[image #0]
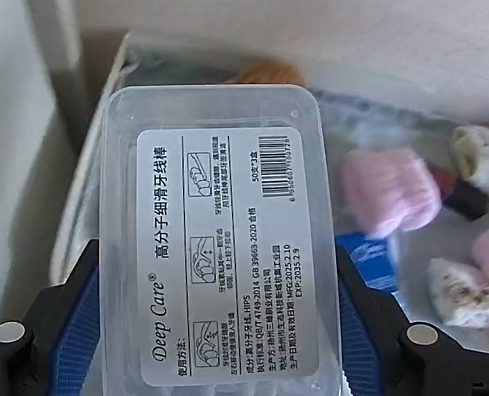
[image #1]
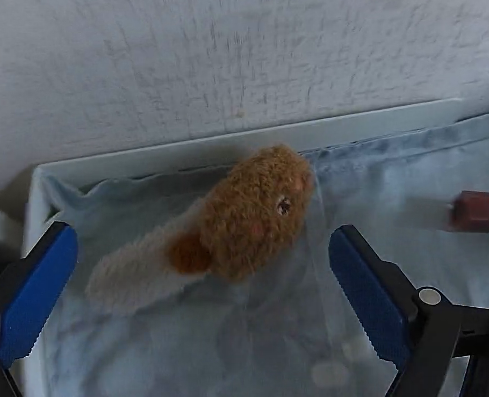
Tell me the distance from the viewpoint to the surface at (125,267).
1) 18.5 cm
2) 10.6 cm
1)
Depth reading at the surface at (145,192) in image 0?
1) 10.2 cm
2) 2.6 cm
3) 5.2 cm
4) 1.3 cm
1)
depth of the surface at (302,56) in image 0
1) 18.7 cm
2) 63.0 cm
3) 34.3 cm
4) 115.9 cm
3)
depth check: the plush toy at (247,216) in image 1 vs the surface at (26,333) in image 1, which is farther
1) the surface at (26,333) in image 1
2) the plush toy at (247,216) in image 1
2)
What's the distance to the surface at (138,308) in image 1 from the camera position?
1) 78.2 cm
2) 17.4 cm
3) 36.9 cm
2)
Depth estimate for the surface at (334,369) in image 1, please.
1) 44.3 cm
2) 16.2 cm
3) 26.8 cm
2)
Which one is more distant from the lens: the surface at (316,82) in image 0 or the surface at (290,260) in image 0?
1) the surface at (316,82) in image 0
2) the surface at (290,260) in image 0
1)
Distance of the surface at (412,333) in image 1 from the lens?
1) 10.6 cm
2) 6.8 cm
2)
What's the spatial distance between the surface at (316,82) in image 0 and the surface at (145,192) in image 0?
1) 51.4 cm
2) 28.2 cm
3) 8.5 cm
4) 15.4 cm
2)
